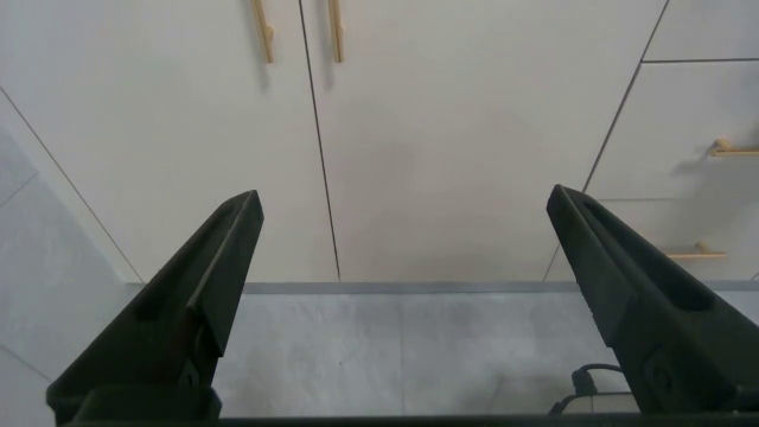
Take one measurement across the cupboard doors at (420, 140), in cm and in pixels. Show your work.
Physical size: about 38.5 cm
Endpoints: (324, 140), (600, 140)
Apparent size = 600 - 324 = 276 px
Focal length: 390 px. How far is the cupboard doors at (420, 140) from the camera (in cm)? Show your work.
Depth = focal length * physical size / apparent size = 390 * 38.5 / 276 = 54.4 cm
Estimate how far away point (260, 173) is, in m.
0.56
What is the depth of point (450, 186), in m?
0.59
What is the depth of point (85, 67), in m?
0.46
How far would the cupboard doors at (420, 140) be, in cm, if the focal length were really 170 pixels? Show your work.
Depth = focal length * physical size / apparent size = 170 * 38.5 / 276 = 23.7 cm
